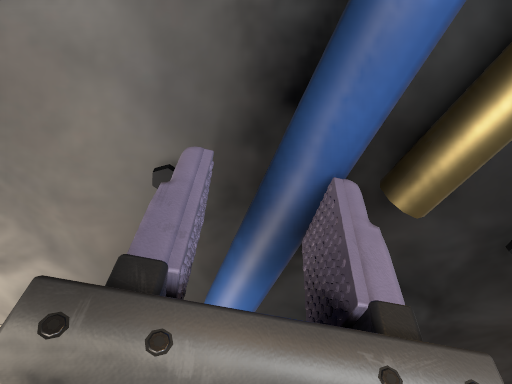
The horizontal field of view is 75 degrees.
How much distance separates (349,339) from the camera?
66 mm

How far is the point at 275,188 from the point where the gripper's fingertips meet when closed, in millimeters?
7

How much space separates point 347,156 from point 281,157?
25 mm

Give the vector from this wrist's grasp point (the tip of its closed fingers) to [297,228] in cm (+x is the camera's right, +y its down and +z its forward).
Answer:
(1.5, 1.2, 0.8)

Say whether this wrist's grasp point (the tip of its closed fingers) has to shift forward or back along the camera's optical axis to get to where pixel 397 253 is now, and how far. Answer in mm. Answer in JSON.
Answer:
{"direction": "forward", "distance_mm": 58}

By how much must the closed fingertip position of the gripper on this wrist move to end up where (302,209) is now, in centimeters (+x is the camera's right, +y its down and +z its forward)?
(1.6, 0.3, 0.1)

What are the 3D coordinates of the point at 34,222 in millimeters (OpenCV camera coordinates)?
(-122, 17, 184)

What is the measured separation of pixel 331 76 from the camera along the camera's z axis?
10.5 centimetres

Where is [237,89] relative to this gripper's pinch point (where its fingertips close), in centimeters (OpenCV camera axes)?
(-1.0, -4.4, 0.1)

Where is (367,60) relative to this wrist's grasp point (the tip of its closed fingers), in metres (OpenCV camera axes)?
(0.030, -0.042, -0.034)

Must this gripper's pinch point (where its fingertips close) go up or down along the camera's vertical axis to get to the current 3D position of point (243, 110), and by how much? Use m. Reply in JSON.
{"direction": "up", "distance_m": 0.037}

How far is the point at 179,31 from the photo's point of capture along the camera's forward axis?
0.394 feet

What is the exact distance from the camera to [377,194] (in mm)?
163

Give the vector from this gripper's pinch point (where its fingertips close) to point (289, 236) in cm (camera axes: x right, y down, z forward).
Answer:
(1.2, 1.6, 1.1)

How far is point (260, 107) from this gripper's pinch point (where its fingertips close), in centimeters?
3.9

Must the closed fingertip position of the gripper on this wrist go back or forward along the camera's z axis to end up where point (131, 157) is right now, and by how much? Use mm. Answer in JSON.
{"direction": "forward", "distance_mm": 23}

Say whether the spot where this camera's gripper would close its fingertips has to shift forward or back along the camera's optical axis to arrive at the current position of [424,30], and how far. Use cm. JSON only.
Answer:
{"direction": "back", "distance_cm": 4.0}

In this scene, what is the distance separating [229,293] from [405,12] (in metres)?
0.141

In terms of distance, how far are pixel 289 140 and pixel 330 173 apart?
19mm

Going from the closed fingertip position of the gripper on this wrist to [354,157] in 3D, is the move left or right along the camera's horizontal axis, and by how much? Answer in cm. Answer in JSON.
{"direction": "right", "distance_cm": 3.3}
